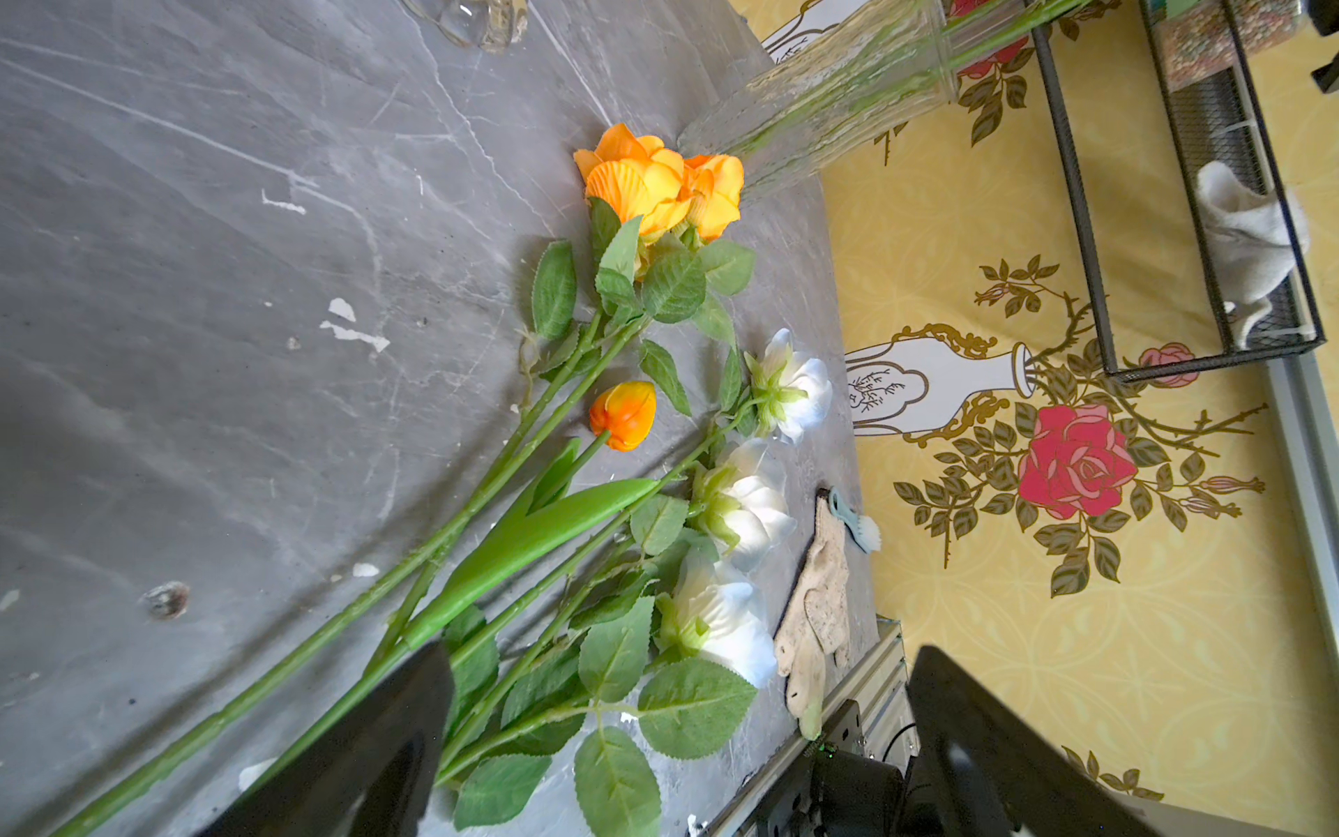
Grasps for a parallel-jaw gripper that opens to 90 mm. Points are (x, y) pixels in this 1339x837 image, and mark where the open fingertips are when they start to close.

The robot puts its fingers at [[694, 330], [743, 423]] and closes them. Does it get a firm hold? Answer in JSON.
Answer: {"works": false, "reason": "blocked"}

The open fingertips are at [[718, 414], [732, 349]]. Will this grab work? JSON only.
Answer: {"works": true}

